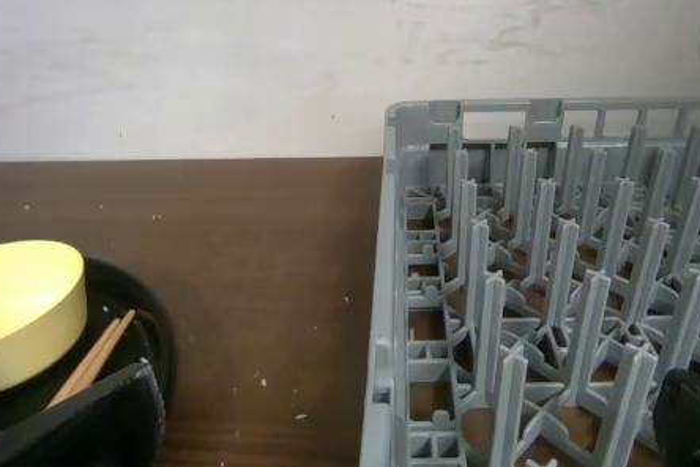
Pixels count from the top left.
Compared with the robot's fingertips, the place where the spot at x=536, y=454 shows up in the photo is lower.
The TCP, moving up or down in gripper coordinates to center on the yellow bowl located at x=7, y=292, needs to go 14.0cm down.
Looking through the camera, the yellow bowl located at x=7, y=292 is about 36.8cm away.
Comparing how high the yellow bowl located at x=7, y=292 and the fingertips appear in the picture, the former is higher.
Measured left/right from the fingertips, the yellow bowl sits 28.8cm left.
